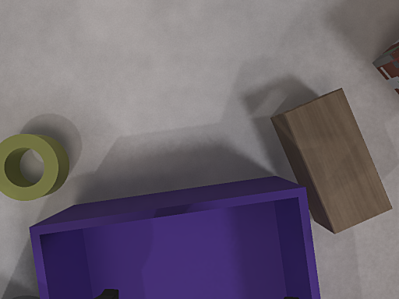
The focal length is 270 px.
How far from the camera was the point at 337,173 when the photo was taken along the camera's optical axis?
200mm

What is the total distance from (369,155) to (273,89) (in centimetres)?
9.2

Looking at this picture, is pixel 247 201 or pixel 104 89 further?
pixel 104 89

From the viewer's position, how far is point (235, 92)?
23.4cm

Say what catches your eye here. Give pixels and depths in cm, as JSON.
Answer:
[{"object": "block", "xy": [331, 162], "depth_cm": 20.0}]

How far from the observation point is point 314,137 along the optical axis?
7.85 inches

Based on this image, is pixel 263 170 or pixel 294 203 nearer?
pixel 294 203

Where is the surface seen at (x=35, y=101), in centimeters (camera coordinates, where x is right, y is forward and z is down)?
(-14.3, 23.1, -4.2)

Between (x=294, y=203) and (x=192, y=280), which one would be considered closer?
(x=294, y=203)

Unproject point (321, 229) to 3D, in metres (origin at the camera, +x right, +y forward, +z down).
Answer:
(0.110, 0.238, 0.072)

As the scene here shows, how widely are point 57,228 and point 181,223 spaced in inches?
3.86

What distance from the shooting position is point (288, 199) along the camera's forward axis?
0.638ft

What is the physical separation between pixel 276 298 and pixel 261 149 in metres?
0.133

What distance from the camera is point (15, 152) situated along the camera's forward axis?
218mm

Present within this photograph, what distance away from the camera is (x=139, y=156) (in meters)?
0.233

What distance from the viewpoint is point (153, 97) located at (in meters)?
0.233

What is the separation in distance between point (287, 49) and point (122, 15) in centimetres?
14.7

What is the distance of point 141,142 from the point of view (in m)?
0.233
